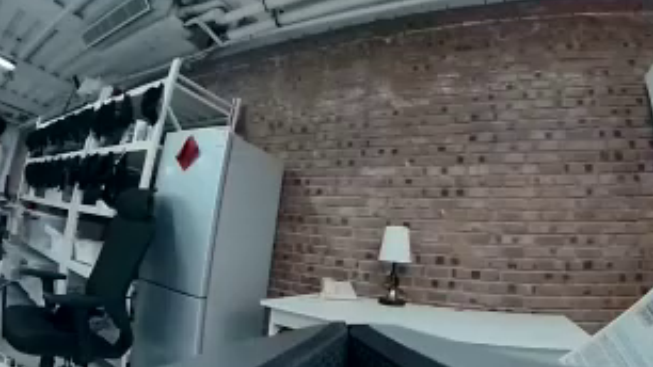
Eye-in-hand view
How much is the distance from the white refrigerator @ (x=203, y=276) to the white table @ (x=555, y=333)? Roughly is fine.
143 cm

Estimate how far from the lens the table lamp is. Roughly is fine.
149 cm

